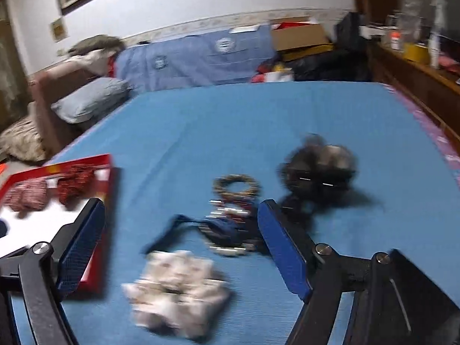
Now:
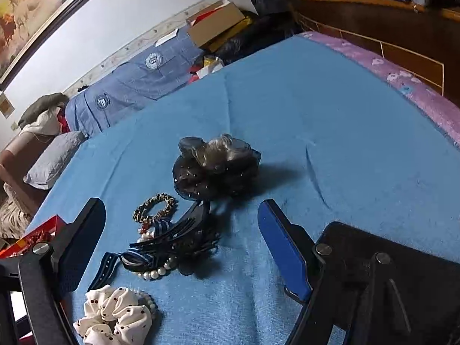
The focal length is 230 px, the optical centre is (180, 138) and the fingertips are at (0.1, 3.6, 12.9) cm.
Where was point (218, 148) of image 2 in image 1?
[336, 154]
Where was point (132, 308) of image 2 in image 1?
[210, 281]
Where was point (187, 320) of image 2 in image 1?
[260, 305]
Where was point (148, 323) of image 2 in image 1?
[222, 301]
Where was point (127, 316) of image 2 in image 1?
[205, 290]
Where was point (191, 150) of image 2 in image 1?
[316, 147]
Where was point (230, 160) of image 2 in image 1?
[340, 168]
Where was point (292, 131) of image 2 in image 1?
[371, 166]
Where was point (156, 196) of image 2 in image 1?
[239, 175]
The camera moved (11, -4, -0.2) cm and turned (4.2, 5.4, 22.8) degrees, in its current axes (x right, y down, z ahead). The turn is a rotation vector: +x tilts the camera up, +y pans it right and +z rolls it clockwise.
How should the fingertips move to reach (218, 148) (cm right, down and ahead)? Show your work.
Match in image 1: (336, 154)
Lens distortion: too large to triangulate
Estimated depth ≈ 22.5 cm
Right of the camera = (x - centre x) · depth / focal length = (218 - 180) · 22.5 / 230 = 3.7 cm
Down from the camera = (y - centre y) · depth / focal length = (148 - 138) · 22.5 / 230 = 1.0 cm
From the fingertips = (right, down, depth) - fingertips = (3.7, 1.0, 22.5) - (0.1, 3.6, 12.9) = (3.6, -2.6, 9.6) cm
Would the fingertips close on that exact spot? no
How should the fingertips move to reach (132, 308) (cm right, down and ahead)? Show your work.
Match in image 1: (210, 281)
Lens distortion: too large to triangulate
Estimated depth ≈ 17.2 cm
Right of the camera ≈ -4.6 cm
Down from the camera ≈ 16.2 cm
From the fingertips = (right, down, depth) - fingertips = (-4.6, 16.2, 17.2) - (0.1, 3.6, 12.9) = (-4.7, 12.6, 4.3) cm
Would the fingertips close on that exact spot? no
